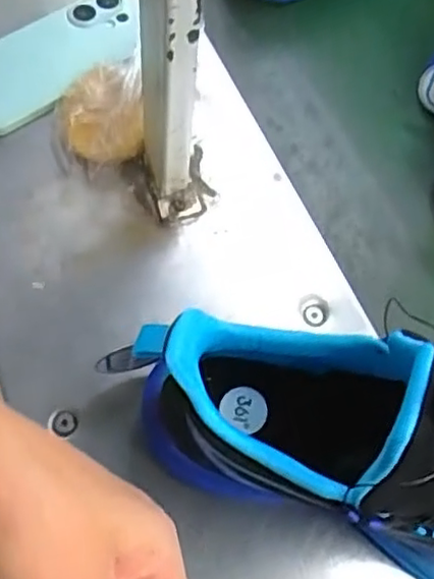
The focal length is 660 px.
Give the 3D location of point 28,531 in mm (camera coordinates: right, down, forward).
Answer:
(-60, 77, 216)

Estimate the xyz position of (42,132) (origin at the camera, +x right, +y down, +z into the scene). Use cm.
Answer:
(-13.0, -11.7, 48.0)

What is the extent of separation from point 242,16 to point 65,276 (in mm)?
293

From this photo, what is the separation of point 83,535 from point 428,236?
14.48 inches

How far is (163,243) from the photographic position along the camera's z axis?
0.462 metres

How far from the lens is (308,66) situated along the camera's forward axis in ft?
1.816

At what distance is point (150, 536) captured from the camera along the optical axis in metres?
0.243

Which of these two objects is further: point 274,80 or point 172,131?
point 274,80

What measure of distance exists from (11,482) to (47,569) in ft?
0.095

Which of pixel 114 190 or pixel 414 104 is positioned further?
pixel 414 104

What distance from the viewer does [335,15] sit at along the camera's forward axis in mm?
583

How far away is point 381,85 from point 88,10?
25.5 centimetres

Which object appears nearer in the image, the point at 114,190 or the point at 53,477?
the point at 53,477

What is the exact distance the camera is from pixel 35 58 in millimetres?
522

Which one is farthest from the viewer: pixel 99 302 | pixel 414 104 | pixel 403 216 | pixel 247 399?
pixel 414 104

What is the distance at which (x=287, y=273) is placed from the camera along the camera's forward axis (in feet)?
1.539

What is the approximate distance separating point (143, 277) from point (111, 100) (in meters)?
0.129

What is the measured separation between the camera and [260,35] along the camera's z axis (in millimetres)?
566

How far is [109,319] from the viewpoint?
1.445 feet

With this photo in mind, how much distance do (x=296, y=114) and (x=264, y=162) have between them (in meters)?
0.079

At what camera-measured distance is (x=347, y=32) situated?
576mm

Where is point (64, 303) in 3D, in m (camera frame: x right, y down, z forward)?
(-0.102, 0.009, 0.441)

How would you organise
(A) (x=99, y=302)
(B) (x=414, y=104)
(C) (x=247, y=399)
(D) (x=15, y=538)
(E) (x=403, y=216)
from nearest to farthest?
(D) (x=15, y=538)
(C) (x=247, y=399)
(A) (x=99, y=302)
(E) (x=403, y=216)
(B) (x=414, y=104)
